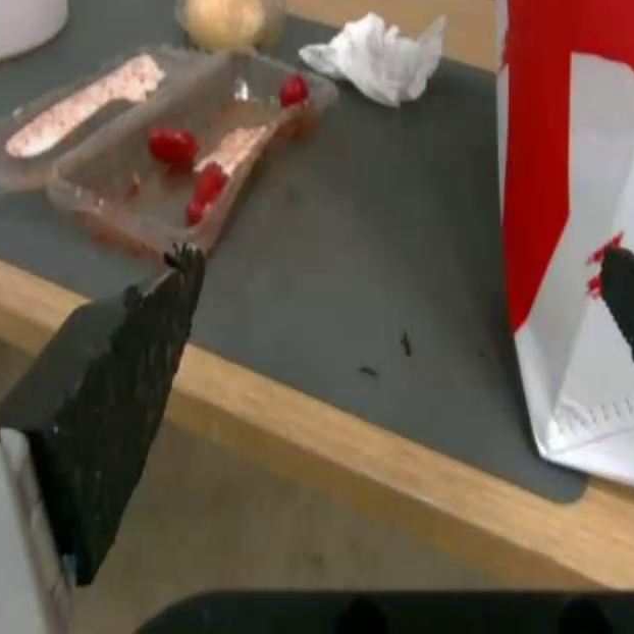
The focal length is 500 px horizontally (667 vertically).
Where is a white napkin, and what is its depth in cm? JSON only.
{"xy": [389, 66], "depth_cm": 46.7}
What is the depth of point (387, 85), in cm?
45.0
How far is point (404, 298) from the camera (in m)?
0.302
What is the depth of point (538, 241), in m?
0.228
